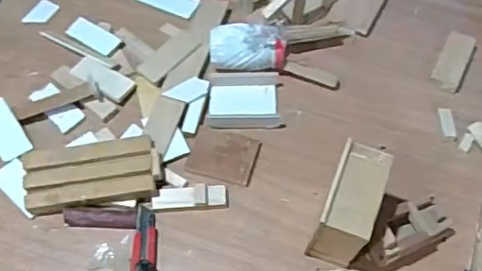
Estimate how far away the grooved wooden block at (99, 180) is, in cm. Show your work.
Endpoints: (23, 185), (159, 166)
True span ≈ 17.8 cm
Apparent span = √((159 − 23)² + (185 − 166)²) = 137 px
Focal length ≈ 530 px
Depth = focal length × true span ÷ apparent span = 530 × 17.8 ÷ 137 = 68.9 cm
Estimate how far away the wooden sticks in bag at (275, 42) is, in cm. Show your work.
Endpoints: (209, 34), (352, 34)
True span ≈ 20.5 cm
Apparent span = 352 − 209 = 143 px
Depth = focal length × true span ÷ apparent span = 530 × 20.5 ÷ 143 = 76.0 cm
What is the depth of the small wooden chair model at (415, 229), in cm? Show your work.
Endpoints: (373, 233), (454, 233)
True span ≈ 10.0 cm
Apparent span = 454 − 373 = 81 px
Depth = focal length × true span ÷ apparent span = 530 × 10.0 ÷ 81 = 65.4 cm
